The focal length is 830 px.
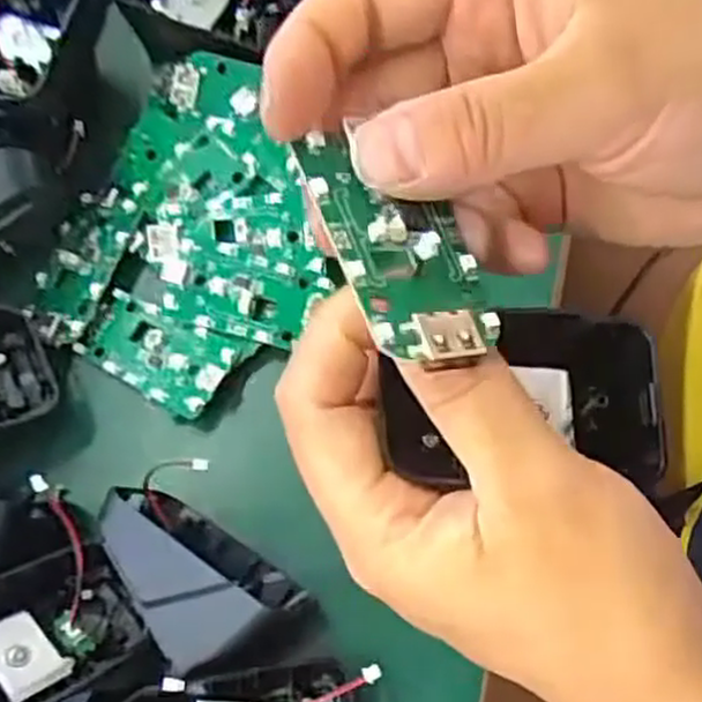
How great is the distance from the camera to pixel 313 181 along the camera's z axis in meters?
0.193

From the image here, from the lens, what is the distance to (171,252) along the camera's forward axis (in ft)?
1.116

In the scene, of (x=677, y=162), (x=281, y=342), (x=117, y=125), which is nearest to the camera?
(x=677, y=162)

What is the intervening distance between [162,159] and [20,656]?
0.625 ft

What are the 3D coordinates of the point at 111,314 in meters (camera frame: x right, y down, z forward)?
(-0.086, -0.010, 0.344)

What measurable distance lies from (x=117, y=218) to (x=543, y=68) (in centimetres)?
21.1

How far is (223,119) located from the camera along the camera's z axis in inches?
13.82

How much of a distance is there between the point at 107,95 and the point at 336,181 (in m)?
0.227

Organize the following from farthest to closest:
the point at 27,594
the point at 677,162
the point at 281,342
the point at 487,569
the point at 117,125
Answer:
the point at 117,125
the point at 281,342
the point at 27,594
the point at 677,162
the point at 487,569

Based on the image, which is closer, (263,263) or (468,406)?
(468,406)

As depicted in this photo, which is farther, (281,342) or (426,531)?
(281,342)

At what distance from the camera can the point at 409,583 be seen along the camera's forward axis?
176 millimetres

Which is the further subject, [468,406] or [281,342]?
[281,342]

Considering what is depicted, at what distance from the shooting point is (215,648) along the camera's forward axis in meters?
0.262

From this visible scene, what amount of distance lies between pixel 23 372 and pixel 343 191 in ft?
0.620

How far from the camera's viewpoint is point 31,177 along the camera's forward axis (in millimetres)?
334

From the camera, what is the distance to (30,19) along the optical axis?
1.204ft

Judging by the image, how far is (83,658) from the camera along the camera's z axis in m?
0.290

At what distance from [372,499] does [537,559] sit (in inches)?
1.54

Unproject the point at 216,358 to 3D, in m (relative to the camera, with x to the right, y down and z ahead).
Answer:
(-0.047, 0.005, 0.328)

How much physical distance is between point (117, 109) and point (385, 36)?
0.697 feet

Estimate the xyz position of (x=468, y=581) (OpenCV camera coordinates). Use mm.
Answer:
(24, 48, 168)

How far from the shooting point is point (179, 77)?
1.181 ft
